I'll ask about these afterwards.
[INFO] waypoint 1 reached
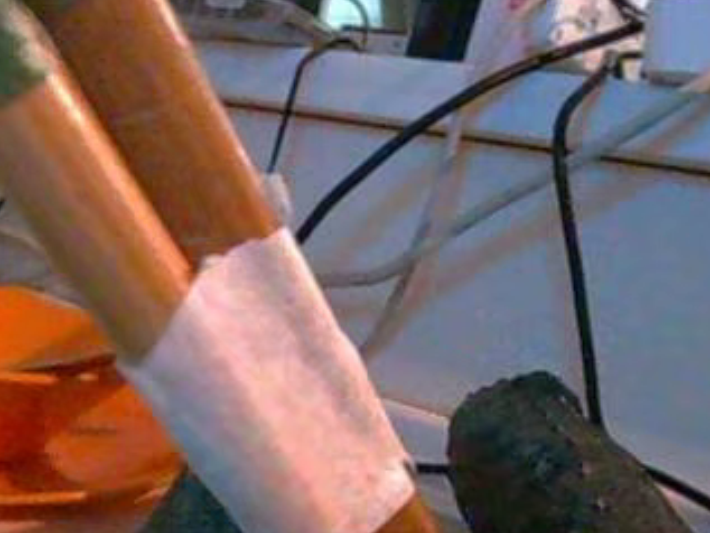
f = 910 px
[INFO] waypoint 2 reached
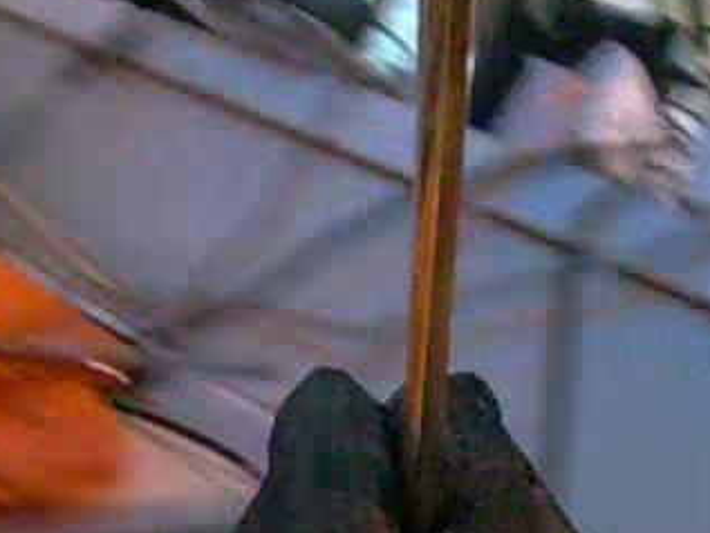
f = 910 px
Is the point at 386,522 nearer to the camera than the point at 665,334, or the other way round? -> the point at 386,522
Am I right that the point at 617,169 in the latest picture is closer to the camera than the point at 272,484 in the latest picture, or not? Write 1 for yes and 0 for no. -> 0
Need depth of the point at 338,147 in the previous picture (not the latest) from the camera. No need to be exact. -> Roughly 53 centimeters.
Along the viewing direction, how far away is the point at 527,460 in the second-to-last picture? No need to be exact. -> I'd say 8 centimeters.
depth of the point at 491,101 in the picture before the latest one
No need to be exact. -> I'd estimate 48 centimeters.
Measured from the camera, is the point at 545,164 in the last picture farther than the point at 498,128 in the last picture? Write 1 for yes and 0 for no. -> 0
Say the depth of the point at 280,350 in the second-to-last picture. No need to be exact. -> Estimated at 6 centimeters.
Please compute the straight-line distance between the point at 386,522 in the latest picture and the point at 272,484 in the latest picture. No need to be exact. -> 1 centimeter or so.
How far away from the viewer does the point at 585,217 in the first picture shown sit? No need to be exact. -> Looks like 46 centimeters.
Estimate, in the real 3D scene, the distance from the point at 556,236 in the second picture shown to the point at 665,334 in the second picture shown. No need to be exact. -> Looks like 7 centimeters.
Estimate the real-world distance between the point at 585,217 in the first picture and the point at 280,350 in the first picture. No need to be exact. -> 42 centimeters
